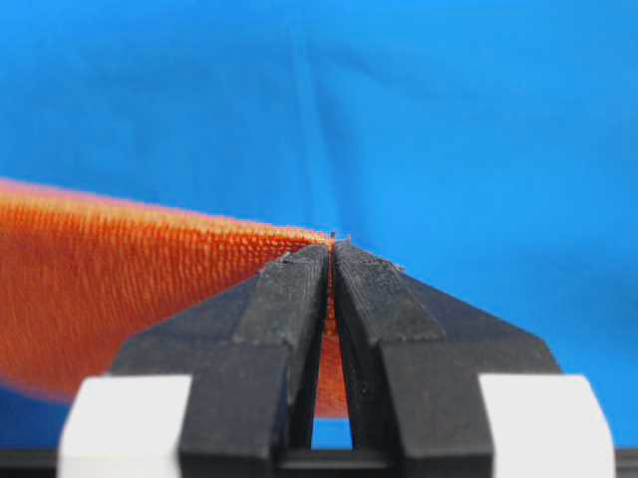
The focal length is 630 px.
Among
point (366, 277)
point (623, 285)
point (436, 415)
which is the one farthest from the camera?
point (623, 285)

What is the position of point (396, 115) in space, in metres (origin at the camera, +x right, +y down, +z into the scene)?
(0.054, -0.073, 0.387)

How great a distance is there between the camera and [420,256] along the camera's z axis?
0.34m

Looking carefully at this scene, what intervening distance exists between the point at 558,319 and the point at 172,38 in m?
0.29

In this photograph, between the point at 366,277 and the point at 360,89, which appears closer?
the point at 366,277

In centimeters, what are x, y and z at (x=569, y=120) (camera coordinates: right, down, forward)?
(15.8, -6.9, 38.2)

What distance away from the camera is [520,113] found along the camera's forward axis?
0.39m

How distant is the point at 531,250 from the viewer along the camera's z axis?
0.35m

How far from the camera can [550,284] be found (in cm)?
33.7

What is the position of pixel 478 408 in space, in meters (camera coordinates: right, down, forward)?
(0.018, 0.018, 0.066)

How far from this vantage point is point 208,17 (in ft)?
1.39

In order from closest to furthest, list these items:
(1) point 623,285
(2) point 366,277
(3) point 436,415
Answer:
(3) point 436,415 → (2) point 366,277 → (1) point 623,285

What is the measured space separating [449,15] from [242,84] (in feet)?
0.48

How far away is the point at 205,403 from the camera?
0.07m

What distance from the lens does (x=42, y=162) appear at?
37.6cm

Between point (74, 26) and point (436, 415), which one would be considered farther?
point (74, 26)

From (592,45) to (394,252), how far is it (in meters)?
0.20

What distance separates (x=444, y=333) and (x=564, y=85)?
1.180 feet

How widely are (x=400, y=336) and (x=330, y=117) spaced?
0.32 m

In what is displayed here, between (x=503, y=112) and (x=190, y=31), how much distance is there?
208 millimetres

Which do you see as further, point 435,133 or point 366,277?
point 435,133

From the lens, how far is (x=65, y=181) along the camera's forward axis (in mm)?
370

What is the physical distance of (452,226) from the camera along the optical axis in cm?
35.3
